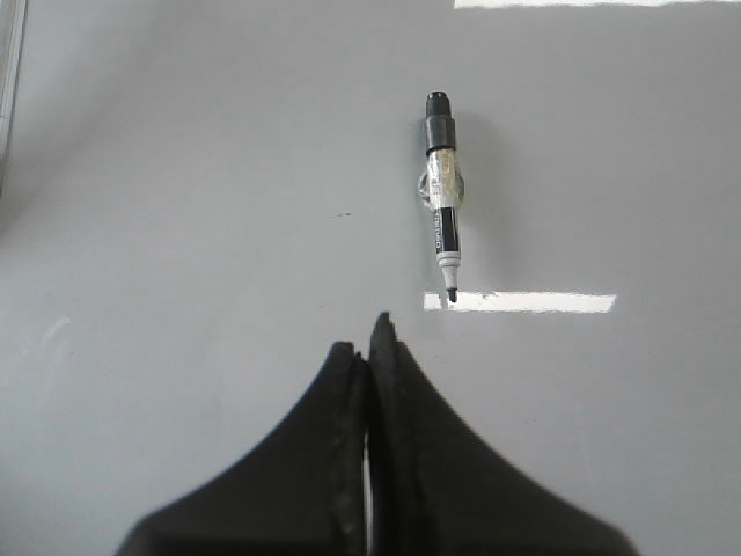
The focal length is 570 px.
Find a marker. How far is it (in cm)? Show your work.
Location: (444, 174)
Endpoints: (431, 93), (457, 287)
Size in the image = sqrt((457 - 431)^2 + (287 - 93)^2) = 196 px
Physical size ≈ 12.6 cm
Depth = focal length * physical size / size in the image = 570 * 12.6 / 196 = 36.6 cm
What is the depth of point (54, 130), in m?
0.385
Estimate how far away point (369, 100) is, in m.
0.388
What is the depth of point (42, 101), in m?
0.388
